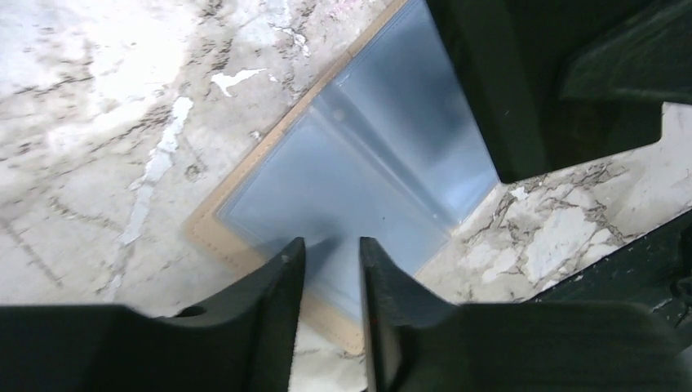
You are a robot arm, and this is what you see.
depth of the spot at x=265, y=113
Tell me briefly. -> 14.6 cm, roughly.
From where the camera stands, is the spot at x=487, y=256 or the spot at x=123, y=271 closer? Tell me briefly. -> Closer: the spot at x=123, y=271
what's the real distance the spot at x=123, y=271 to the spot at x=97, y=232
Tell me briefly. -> Around 1.9 cm, point to point.
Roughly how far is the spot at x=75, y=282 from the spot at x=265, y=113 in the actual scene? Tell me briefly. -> Looks like 10.1 cm.
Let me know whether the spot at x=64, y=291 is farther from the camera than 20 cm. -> Nope
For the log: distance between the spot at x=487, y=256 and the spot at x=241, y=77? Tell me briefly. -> Close to 16.2 cm.
